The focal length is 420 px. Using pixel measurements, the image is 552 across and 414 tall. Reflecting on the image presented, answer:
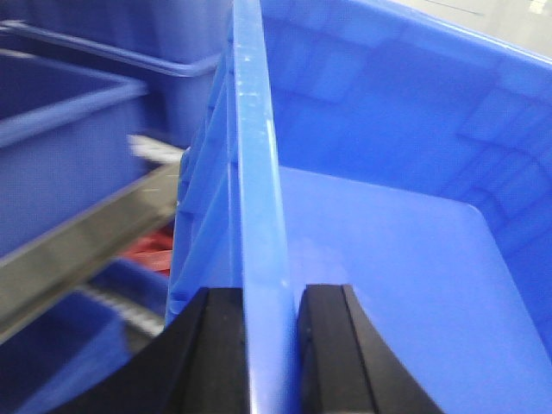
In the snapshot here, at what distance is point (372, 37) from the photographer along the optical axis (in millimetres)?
305

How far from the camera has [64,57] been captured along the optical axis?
2.414 ft

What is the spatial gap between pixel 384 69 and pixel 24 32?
2.260 ft

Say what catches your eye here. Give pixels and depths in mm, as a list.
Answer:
- blue bin (388, 260): 362 mm

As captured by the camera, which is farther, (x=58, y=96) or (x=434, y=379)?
(x=58, y=96)

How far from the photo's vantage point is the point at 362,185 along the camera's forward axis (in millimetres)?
417

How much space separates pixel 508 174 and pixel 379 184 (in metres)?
0.12

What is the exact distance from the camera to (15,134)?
1.324ft

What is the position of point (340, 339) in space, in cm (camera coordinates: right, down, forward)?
(1.5, 3.0, 8.5)

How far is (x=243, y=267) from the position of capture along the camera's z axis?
0.11 meters

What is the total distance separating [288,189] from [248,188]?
0.25 meters

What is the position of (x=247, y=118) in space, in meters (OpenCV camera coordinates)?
(-0.006, -0.024, 0.148)

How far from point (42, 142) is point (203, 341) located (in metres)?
0.42

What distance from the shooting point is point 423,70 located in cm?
29.2

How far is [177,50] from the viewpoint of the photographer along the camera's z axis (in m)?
0.65

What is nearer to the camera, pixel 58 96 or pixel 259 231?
pixel 259 231

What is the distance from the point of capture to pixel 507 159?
0.40 m
